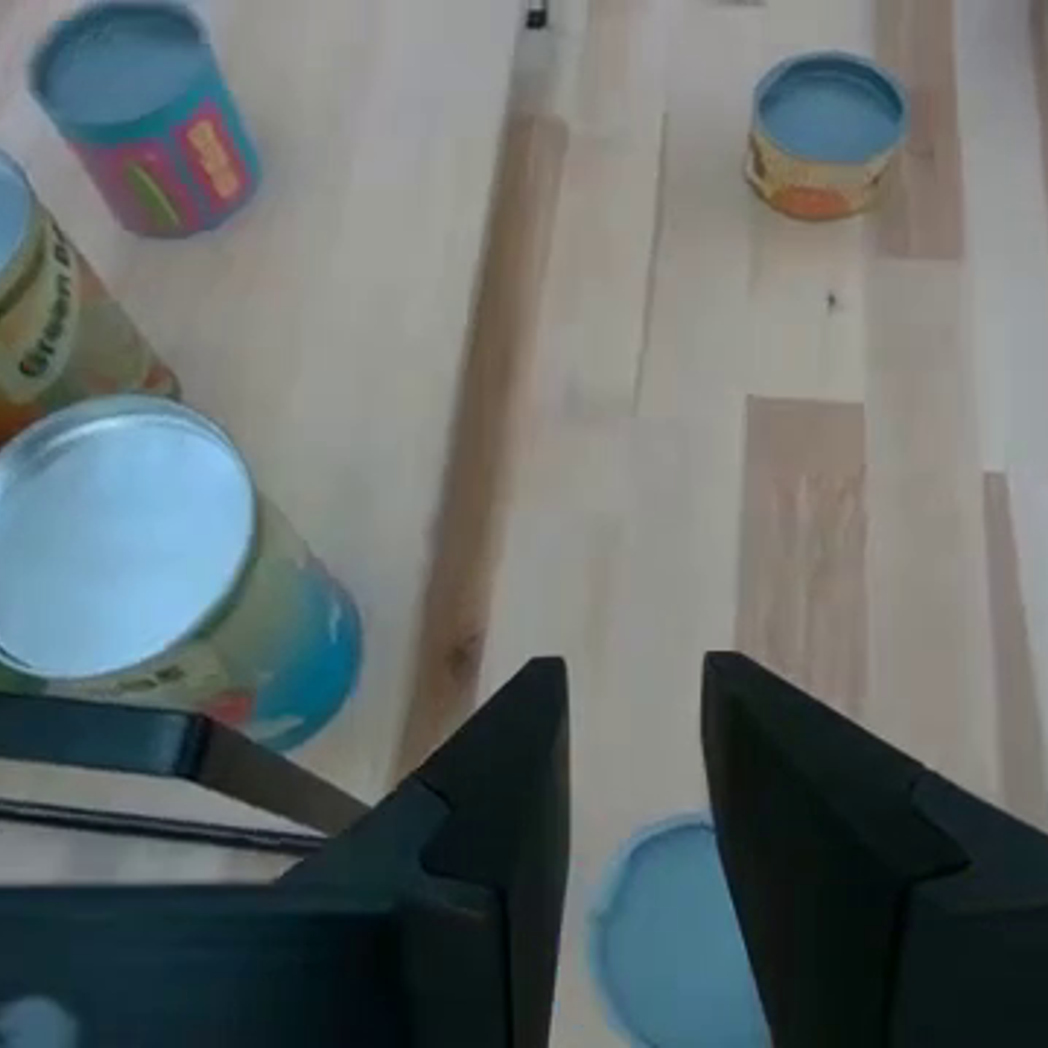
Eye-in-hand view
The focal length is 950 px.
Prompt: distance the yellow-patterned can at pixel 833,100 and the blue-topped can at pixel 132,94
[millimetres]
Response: 280 mm

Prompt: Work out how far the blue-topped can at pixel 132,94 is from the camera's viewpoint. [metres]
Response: 0.335 m

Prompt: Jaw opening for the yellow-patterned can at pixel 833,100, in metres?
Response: 0.061 m

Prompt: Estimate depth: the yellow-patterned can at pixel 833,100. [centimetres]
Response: 40.2 cm

